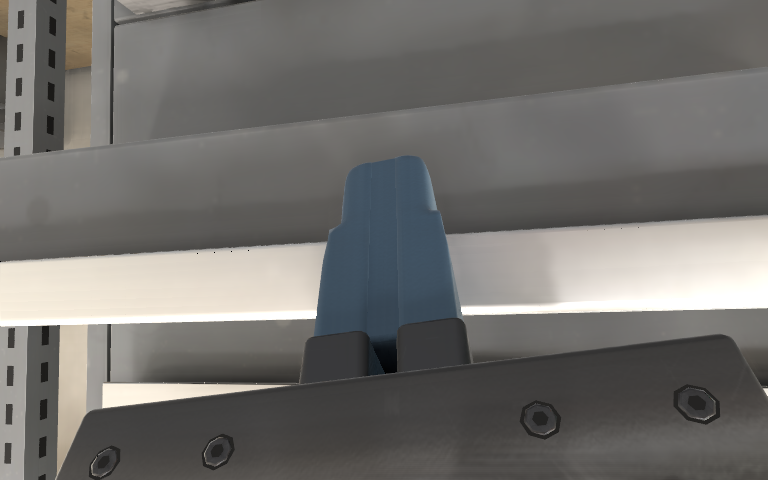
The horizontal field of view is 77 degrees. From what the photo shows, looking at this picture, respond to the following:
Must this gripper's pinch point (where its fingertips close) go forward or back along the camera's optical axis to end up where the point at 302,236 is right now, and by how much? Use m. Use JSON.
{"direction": "forward", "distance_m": 0.058}

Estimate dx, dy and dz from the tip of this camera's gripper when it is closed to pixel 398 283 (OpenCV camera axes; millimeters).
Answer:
(-2, 15, -43)

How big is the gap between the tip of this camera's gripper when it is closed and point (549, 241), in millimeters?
44

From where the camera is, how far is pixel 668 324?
0.325 m

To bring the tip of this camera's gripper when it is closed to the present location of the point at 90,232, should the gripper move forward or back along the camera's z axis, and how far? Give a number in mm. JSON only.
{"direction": "forward", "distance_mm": 80}

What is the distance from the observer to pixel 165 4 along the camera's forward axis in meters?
0.427

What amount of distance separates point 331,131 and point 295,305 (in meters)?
0.075

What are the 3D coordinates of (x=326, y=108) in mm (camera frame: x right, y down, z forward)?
(-47, -107, 392)

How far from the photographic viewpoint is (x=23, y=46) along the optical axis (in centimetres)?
51.9

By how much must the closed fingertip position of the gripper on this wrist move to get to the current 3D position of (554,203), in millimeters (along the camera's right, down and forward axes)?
(56, -6, 38)

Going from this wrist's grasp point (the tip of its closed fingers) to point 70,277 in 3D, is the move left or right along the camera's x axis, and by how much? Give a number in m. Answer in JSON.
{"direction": "left", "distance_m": 0.116}

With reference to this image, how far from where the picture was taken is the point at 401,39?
15.07 inches

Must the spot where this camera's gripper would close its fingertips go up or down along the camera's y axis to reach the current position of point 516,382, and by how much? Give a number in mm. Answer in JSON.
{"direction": "down", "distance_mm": 26}

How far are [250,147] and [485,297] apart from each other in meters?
0.116

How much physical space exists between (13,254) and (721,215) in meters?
0.287

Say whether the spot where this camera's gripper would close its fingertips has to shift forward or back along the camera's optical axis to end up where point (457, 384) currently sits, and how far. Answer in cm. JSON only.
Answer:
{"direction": "back", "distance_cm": 6.6}

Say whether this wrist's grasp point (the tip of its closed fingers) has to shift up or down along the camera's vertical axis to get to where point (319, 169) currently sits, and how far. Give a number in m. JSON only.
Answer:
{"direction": "up", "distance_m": 0.021}

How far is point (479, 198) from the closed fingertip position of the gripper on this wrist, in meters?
0.054

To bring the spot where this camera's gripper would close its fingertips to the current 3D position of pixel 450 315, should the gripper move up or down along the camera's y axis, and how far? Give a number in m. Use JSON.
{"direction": "down", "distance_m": 0.020}

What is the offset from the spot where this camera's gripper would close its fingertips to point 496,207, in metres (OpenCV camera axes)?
(0.036, -0.005, 0.042)
